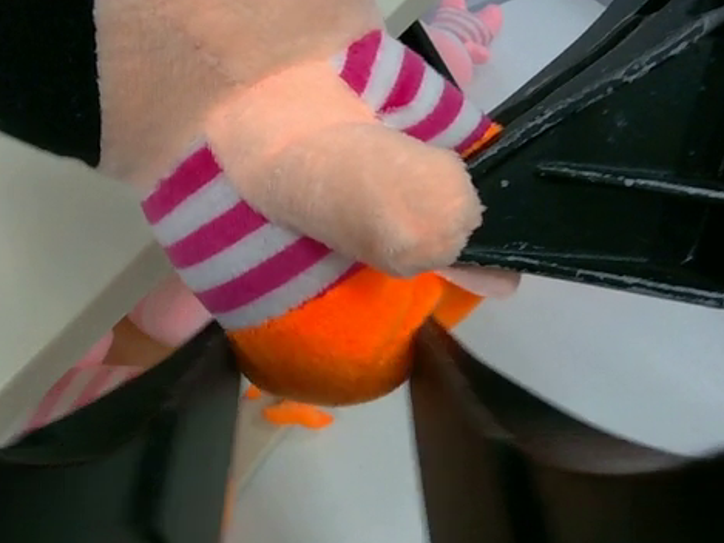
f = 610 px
How far away from the viewer does the surface at 28,338 sit? [cm] Reply in plain English.
The camera is 20 centimetres from the surface at 28,338.
Depth ordering question: the doll at 280,187 in front of the surface at 3,349 relative to the camera?
Yes.
Distance of the surface at 658,401 from the lens? [cm] Reply in plain English.
I'd estimate 66 centimetres.
I want to know how far the surface at 391,51 is from the camera. [cm] Reply in plain English.
It's about 11 centimetres away.
Could you check which is nearer to the camera, the surface at 22,43 or the surface at 51,222? Reply in plain English.
It's the surface at 22,43.
Please report the distance between the lens and the surface at 641,30. [cm] Reply in plain English.
Estimated at 13 centimetres.
